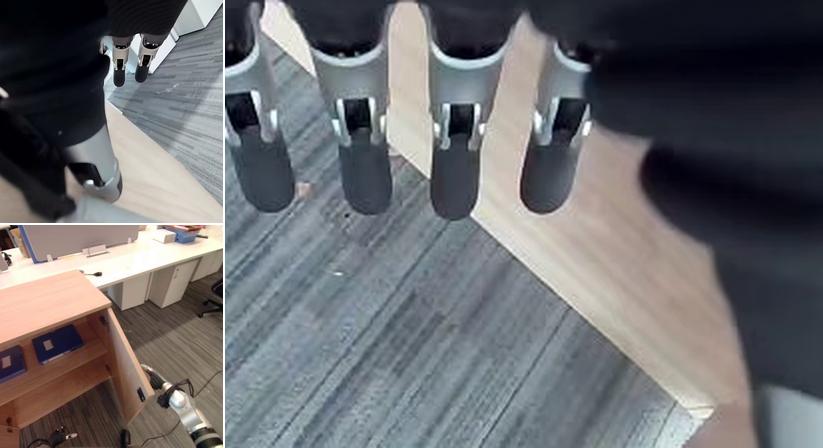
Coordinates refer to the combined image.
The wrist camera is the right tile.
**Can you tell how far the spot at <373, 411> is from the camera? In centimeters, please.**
Approx. 58.7 centimeters

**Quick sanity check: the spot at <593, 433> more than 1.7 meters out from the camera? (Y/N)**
N

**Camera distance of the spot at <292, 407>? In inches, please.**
Approx. 21.7 inches

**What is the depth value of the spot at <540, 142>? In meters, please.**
Approx. 0.155 meters

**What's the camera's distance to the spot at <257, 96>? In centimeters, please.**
Approx. 13.2 centimeters

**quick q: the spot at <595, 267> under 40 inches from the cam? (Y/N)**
Y

